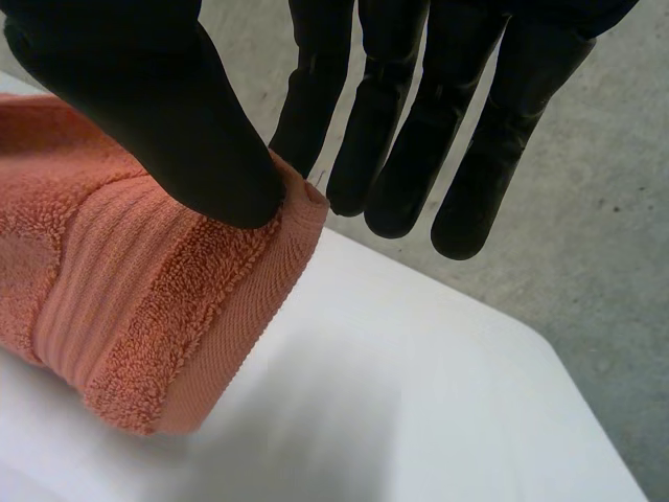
In camera coordinates, the surface at x=275, y=326 has a depth of 0.326 m.
The estimated distance from the surface at x=663, y=361 to the surface at x=236, y=38 is 0.816 m.
The distance from the camera to the surface at x=455, y=403 is 0.330 m.
Of the pair the surface at x=406, y=481 and the surface at x=236, y=38, the one farther out is the surface at x=236, y=38.
